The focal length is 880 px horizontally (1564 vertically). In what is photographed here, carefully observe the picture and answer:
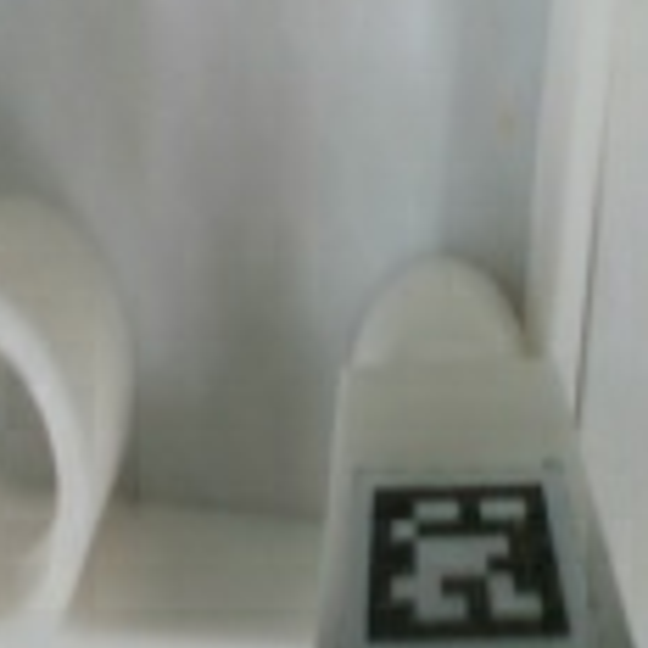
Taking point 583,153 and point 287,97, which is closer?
point 583,153

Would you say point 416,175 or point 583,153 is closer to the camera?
point 583,153

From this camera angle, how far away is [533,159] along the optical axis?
143 mm

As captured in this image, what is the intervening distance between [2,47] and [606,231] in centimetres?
9.3

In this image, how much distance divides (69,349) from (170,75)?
2.9 cm

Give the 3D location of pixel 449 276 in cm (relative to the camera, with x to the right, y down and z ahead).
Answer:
(2.0, -0.4, 14.2)

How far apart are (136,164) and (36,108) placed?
1.6cm

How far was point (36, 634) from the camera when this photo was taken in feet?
0.444

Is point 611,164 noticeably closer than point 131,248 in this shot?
Yes

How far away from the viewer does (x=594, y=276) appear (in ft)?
0.389

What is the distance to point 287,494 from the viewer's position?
15.7 centimetres

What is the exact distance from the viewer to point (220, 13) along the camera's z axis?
142 mm

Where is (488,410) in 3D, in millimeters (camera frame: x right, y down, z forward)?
(18, 5, 96)

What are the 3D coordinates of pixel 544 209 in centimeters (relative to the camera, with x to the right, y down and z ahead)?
(3.4, -1.0, 13.5)

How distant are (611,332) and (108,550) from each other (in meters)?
0.084

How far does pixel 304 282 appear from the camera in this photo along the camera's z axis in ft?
0.490

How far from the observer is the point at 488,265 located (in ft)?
0.482

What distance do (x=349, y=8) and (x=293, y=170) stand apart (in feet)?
0.057

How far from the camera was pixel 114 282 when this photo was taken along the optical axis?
0.151 metres

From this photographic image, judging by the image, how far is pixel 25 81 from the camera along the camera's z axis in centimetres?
14.6

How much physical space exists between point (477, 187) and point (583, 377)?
3.1cm
